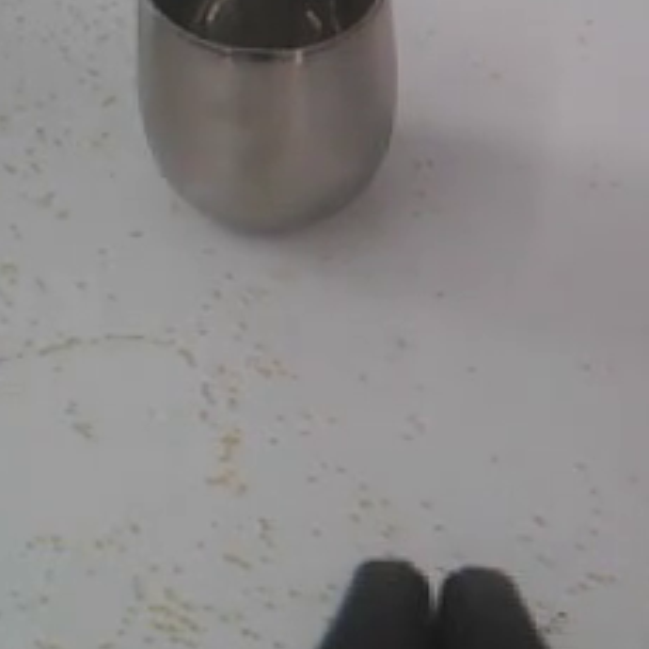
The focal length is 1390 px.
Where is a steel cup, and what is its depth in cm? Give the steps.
Location: (263, 63)
Opposite edges: (139, 66), (396, 66)
Span in pixels = 396 − 139 = 257 px
Actual span ≈ 7.0 cm
Distance = focal length × actual span ÷ span in pixels = 1390 × 7.0 ÷ 257 = 37.9 cm
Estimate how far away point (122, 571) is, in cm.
34.1
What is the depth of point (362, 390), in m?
0.379
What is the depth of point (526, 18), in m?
0.484
